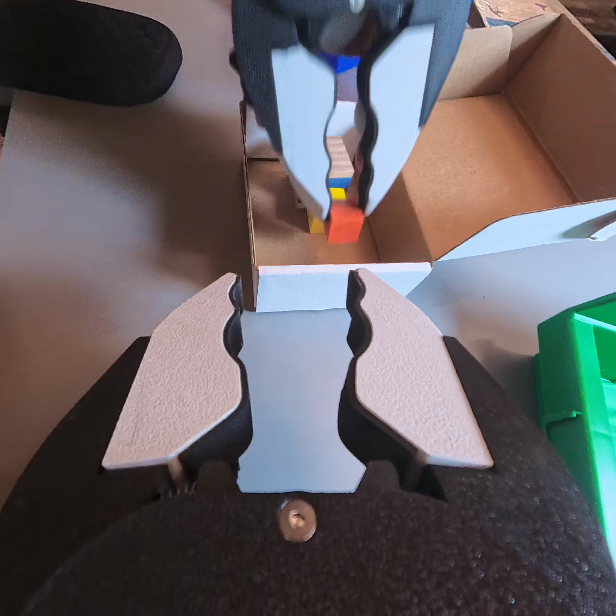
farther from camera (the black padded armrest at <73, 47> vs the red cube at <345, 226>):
The black padded armrest
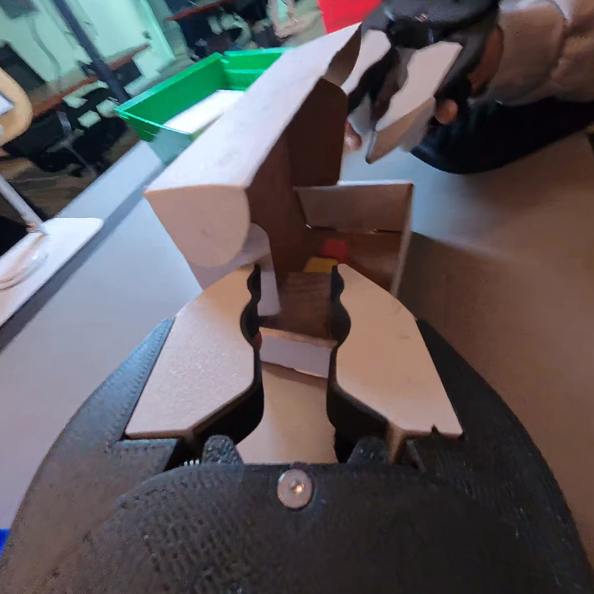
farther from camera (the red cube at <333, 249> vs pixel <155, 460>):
The red cube at <333, 249>
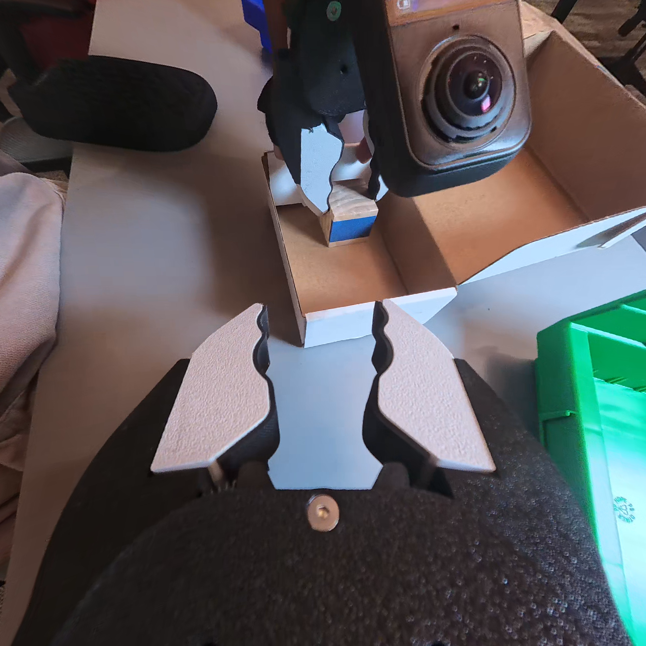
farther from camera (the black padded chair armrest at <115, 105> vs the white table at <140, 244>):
The black padded chair armrest
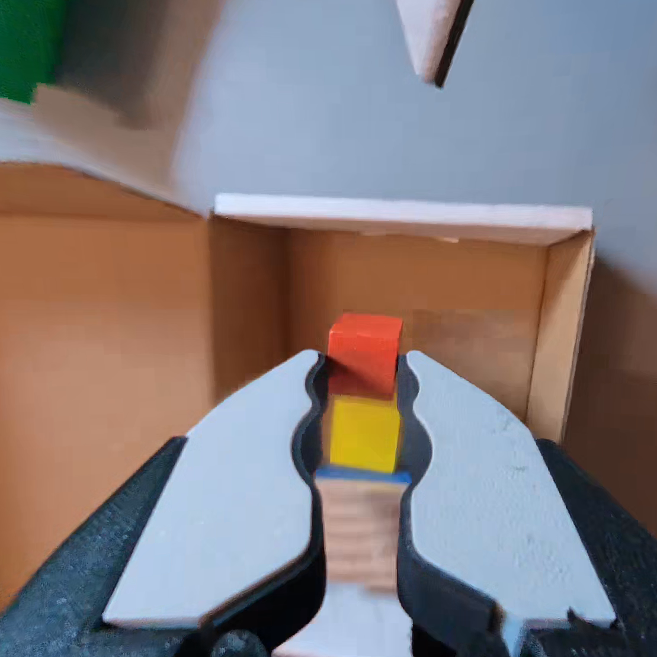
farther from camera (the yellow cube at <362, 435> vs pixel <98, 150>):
Pixel <98, 150>
